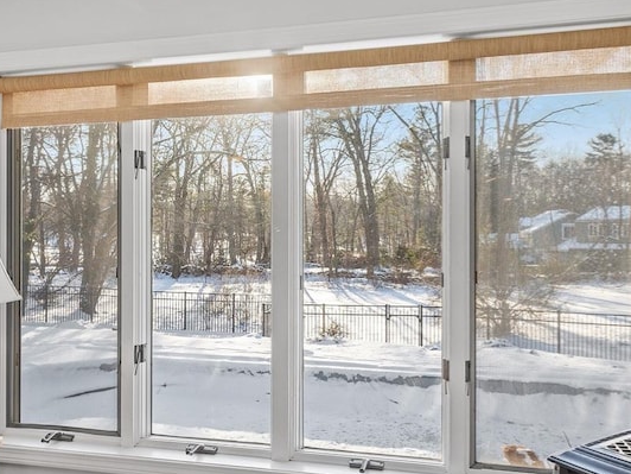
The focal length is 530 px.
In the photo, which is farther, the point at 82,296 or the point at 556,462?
the point at 82,296

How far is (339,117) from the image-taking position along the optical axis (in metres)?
2.12

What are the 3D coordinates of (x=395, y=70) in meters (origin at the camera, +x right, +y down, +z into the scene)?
(0.30, -0.62, 1.96)

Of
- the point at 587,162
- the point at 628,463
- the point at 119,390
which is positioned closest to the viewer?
the point at 628,463

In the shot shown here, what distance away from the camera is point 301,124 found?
7.09ft

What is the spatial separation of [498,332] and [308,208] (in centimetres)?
87

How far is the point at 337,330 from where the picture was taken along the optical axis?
6.97ft

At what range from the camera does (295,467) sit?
207 centimetres

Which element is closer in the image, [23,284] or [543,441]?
[543,441]

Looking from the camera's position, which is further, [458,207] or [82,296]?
[82,296]

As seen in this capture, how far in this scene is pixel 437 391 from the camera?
2023 millimetres

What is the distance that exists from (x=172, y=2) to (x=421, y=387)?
181 centimetres

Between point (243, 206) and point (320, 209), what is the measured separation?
0.33 m

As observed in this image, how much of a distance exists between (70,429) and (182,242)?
98cm

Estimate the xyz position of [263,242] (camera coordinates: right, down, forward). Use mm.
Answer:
(-213, 24, 2193)

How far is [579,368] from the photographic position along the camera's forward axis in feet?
6.17

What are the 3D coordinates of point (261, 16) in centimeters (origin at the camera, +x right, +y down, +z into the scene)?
(-21, -85, 205)

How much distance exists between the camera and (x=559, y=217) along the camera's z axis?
6.23ft

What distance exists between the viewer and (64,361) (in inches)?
94.2

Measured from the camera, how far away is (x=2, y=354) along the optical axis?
7.88 ft

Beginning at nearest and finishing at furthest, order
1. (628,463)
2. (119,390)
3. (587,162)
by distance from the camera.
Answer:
(628,463) → (587,162) → (119,390)

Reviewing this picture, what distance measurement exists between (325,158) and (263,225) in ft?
1.22

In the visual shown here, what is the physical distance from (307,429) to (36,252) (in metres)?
1.45
